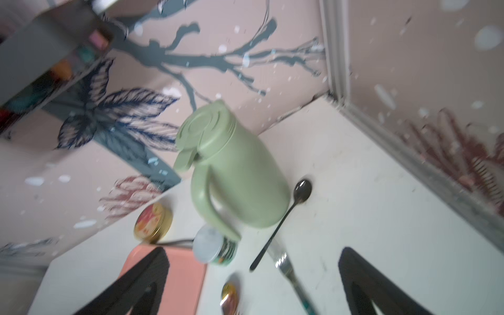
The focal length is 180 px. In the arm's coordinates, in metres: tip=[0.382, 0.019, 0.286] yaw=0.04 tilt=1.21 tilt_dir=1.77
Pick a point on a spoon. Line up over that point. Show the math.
Spoon: at (303, 186)
Spot straight below the gripper: (320, 299)
Offset right in the image ~ 0.010 m (measured in the arm's xy plane; from this camera angle, the point appears left of the landing spot)
Offset up in the image ~ 0.181 m
Image right, in the arm's axes = (cos(yaw), sin(yaw)) = (cos(0.04), sin(0.04)) = (0.999, 0.040)
Image up, in the arm's axes = (-sin(yaw), cos(yaw)) = (-0.040, 0.999)
Move = offset right * image right + offset up * image up = 0.010 * (0.999, 0.040) + 0.181 * (-0.040, 0.999) = (0.003, 0.181) m
Goal = tip + move = (0.382, 0.019) + (0.003, 0.181) = (0.385, 0.200) m
Distance to move = sqrt(0.003**2 + 0.181**2) = 0.181 m
Lined up before moving (within 0.02 m)? 0.181 >= 0.02, so no
